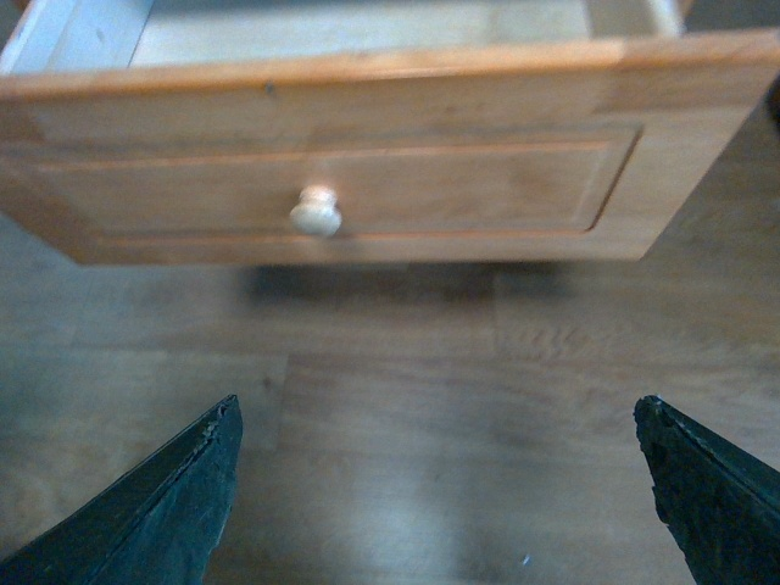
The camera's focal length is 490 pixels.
How far must I translate sideways so my jaws align with the wide light-brown wooden drawer at (463, 183) in millimeters? Count left as positive.
=> -27
Along the approach axis only, how far from the fingertips to the wide light-brown wooden drawer at (463, 183) in millimeters?
=> 156
